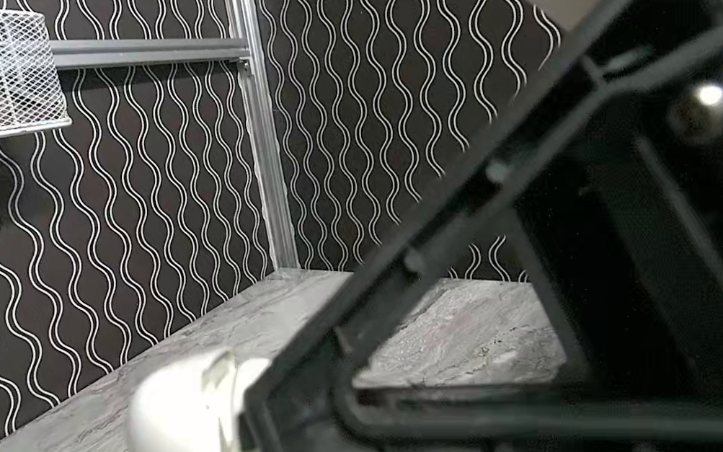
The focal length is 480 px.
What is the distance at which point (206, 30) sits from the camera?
2.707 feet

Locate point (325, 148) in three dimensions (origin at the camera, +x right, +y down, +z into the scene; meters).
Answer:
(-0.073, -0.132, 0.889)

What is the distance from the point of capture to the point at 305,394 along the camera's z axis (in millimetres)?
68

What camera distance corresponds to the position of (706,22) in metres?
0.061

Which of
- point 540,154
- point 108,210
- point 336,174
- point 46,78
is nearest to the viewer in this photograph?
point 540,154

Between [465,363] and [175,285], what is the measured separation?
18.54 inches

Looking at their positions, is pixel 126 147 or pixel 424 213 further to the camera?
pixel 126 147

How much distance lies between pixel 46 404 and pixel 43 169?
28.6 centimetres

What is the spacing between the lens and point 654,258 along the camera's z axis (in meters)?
0.070

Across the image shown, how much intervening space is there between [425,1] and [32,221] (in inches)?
23.96

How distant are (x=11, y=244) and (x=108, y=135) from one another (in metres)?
0.197

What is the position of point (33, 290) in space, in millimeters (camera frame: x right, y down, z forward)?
(-420, 77, 561)

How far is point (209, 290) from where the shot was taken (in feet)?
2.684

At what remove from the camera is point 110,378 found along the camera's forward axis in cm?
59.1

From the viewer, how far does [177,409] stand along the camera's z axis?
73mm

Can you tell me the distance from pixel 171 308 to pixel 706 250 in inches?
30.57

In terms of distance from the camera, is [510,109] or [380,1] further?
[380,1]

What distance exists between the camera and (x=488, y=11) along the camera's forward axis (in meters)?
0.694

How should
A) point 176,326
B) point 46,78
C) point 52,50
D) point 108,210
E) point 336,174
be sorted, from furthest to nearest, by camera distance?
point 336,174 > point 176,326 > point 108,210 > point 52,50 > point 46,78

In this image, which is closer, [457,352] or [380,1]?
[457,352]

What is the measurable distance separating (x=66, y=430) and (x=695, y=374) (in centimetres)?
59.7

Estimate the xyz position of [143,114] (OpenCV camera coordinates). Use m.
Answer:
(-0.340, -0.162, 0.715)

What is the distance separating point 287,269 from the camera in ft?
3.061
